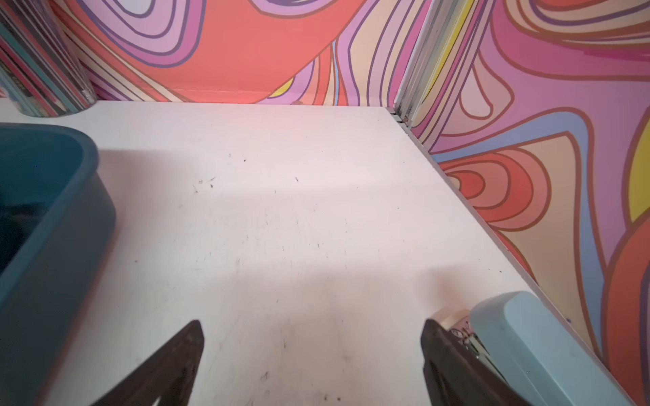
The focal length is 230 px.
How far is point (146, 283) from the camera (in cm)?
17.7
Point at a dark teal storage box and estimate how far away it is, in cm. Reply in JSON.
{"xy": [50, 179], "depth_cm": 19.2}
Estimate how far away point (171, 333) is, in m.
0.159
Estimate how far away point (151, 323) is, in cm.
16.1
